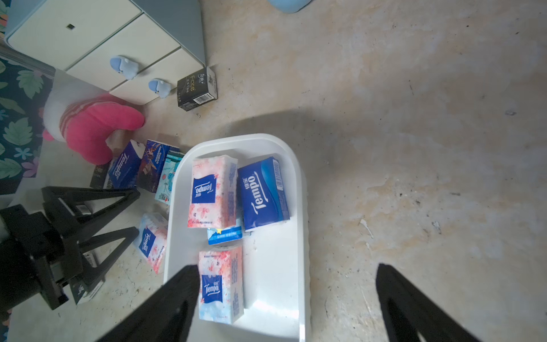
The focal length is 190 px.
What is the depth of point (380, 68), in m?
0.230
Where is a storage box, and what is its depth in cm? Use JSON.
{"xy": [196, 87], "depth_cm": 30.3}
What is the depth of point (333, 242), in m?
0.219
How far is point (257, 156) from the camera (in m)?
0.234
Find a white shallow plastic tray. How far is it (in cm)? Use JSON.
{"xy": [276, 260], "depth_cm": 23.8}
